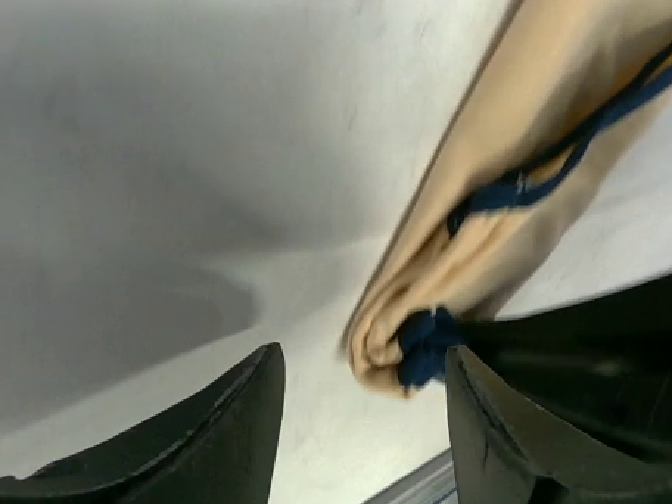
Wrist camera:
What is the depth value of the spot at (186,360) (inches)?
It's about 6.0 inches away.
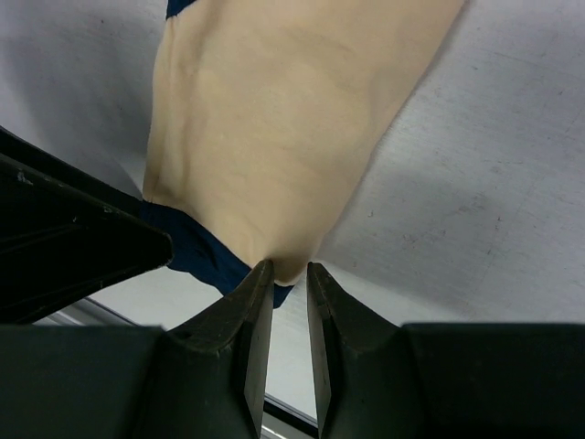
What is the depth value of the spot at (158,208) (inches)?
It's about 6.5 inches away.
